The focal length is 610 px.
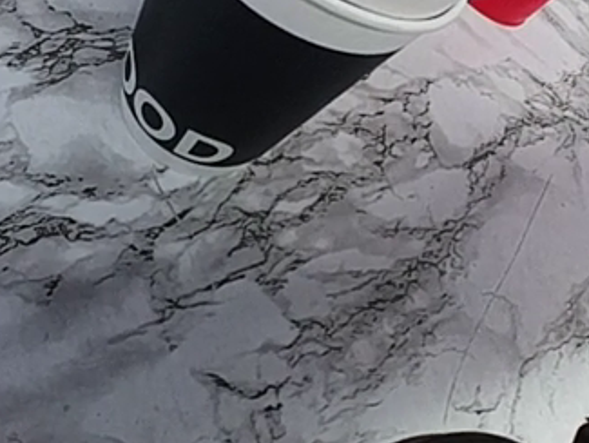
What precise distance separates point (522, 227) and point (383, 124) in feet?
0.33

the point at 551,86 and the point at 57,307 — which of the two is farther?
the point at 551,86

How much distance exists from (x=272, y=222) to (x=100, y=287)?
2.89 inches

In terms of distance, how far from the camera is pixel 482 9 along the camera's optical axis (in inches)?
15.23

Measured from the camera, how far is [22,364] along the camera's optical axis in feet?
0.55

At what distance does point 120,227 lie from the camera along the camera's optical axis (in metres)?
0.20

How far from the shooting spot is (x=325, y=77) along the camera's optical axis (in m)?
0.16

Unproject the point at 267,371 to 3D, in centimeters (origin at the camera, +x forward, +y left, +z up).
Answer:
(21.0, 1.0, -5.2)

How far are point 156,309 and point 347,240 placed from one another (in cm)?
8.8

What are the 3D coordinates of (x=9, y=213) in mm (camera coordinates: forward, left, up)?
(184, 92, 2)

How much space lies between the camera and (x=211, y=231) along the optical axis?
22.1cm

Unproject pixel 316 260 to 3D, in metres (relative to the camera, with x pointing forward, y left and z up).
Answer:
(0.239, -0.008, -0.015)

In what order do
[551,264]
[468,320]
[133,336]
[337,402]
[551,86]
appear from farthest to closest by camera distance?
[551,86] > [551,264] > [468,320] > [337,402] > [133,336]

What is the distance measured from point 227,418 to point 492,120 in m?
0.24

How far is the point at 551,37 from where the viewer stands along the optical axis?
0.44 meters

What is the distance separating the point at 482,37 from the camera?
37.6 centimetres

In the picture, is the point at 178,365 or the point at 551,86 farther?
the point at 551,86

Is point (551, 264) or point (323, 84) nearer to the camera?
point (323, 84)

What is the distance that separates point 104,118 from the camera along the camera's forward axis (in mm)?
215

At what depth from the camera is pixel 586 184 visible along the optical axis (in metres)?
0.37

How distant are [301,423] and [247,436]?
2.2 centimetres

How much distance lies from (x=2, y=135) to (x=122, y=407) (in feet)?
0.33

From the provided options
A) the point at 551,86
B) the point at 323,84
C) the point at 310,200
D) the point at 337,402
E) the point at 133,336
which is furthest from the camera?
the point at 551,86
